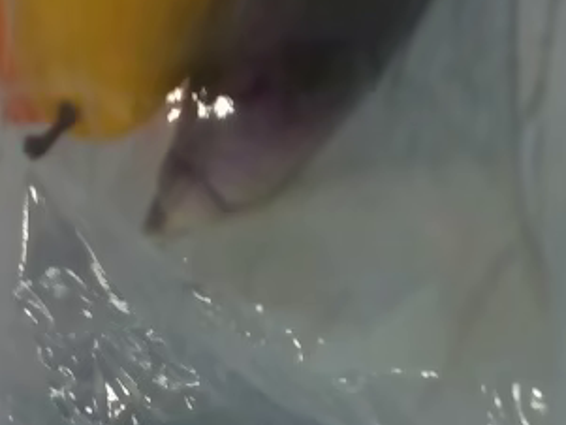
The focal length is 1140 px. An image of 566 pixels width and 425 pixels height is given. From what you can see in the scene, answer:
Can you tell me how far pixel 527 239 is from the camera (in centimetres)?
21.2

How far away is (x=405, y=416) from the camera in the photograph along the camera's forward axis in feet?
0.78

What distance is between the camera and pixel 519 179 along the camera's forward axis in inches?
8.45

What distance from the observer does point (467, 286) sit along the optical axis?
0.23 m

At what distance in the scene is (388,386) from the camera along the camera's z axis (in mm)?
245

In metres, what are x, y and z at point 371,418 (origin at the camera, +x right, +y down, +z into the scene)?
(0.019, 0.045, 0.247)

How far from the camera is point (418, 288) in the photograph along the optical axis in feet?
0.79

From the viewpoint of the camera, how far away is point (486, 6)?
22.5 centimetres

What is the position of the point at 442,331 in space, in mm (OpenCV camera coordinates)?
(33, 24, 231)

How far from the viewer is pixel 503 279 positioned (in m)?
0.22

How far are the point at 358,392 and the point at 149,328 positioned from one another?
89mm

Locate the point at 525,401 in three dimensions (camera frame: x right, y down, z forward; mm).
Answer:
(45, 35, 208)

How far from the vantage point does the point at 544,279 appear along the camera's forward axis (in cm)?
20.7
